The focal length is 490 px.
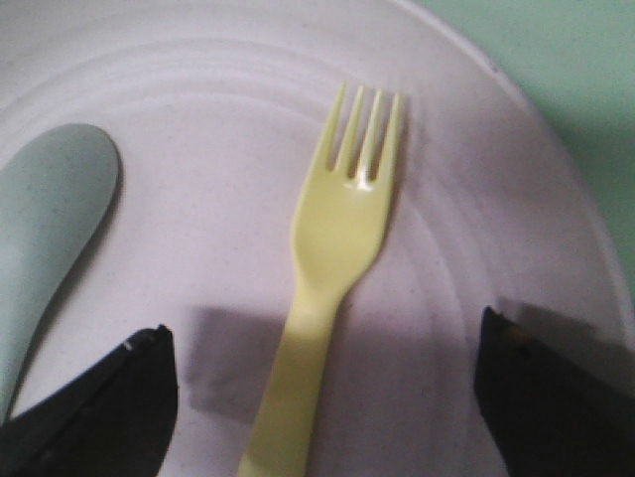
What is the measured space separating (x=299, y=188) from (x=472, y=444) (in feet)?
0.27

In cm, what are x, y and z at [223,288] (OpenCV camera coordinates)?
(-2.7, 1.8, 14.4)

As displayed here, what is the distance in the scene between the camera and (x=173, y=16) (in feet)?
0.48

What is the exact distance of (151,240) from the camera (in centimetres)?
14.9

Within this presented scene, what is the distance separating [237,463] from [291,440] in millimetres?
24

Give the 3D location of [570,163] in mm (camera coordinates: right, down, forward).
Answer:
(64, -16, 124)

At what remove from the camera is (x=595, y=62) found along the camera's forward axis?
13.9 cm

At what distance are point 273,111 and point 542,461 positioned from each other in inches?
4.37

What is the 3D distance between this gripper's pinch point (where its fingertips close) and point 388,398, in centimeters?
2.4

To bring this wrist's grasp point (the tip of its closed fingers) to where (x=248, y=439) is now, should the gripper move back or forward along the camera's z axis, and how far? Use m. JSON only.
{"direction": "forward", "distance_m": 0.020}

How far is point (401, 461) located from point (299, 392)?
31mm

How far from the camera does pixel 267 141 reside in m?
0.15

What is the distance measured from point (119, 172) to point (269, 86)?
0.177 ft

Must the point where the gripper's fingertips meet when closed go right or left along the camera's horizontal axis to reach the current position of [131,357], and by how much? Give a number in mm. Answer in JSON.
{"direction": "left", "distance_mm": 39}

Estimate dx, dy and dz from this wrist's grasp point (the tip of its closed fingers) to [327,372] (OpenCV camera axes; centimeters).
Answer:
(0.1, 0.7, 1.5)

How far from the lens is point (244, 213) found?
0.15 m

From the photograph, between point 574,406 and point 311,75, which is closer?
point 574,406

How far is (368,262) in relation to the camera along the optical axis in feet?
0.43

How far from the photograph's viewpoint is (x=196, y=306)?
144 mm

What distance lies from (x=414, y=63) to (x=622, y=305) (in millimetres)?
76

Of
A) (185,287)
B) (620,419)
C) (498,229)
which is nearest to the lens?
(620,419)

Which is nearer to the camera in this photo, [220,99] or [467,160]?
[467,160]

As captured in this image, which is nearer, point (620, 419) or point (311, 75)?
point (620, 419)

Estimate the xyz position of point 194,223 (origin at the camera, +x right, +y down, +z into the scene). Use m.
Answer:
(-0.036, -0.001, 0.148)

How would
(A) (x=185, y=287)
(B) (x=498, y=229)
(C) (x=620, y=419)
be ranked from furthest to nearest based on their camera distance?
(A) (x=185, y=287)
(B) (x=498, y=229)
(C) (x=620, y=419)

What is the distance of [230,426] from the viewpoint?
138mm

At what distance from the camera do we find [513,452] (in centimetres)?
10.2
